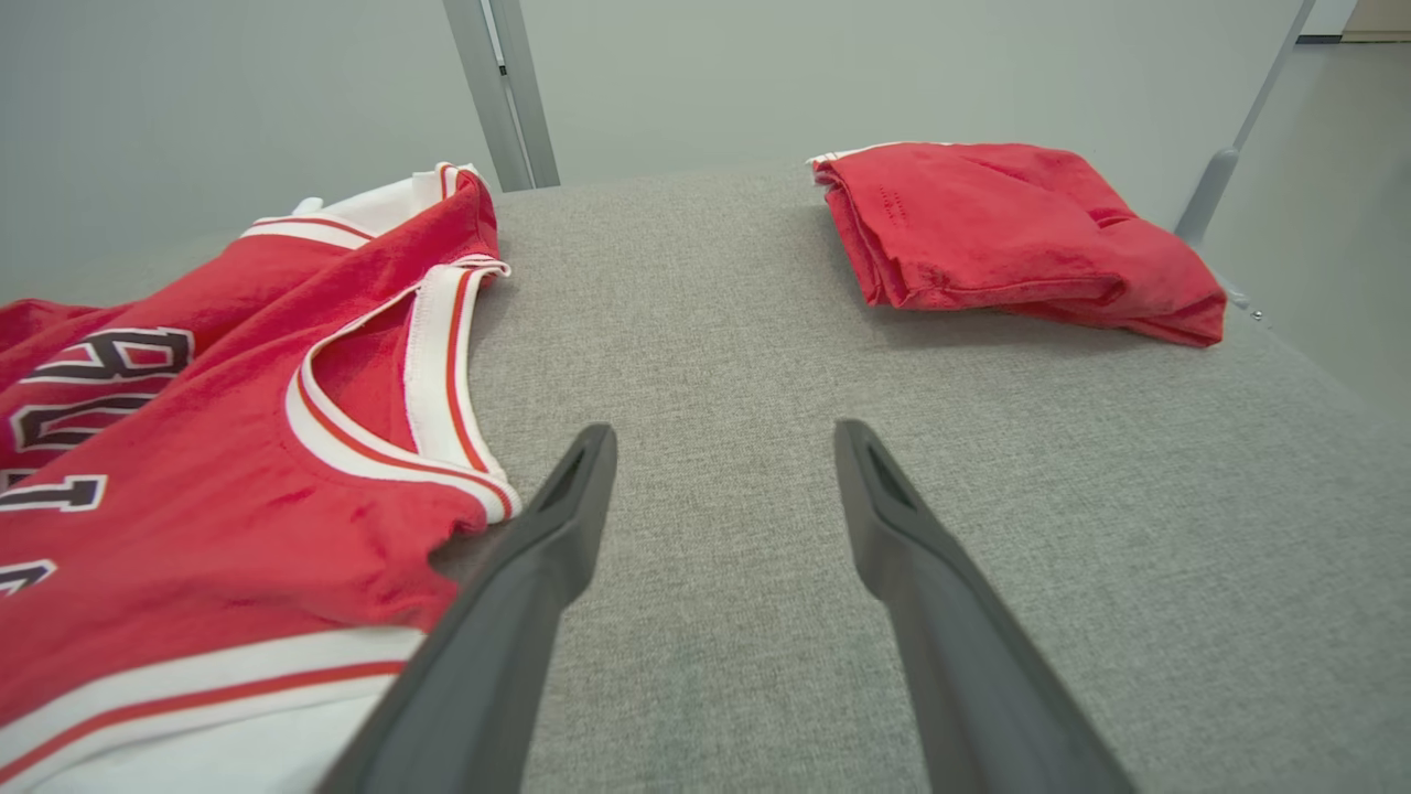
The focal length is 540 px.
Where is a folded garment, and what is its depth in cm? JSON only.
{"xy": [1014, 225], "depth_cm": 22.1}
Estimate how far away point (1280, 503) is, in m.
0.179
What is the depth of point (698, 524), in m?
0.175
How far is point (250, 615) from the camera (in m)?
0.127
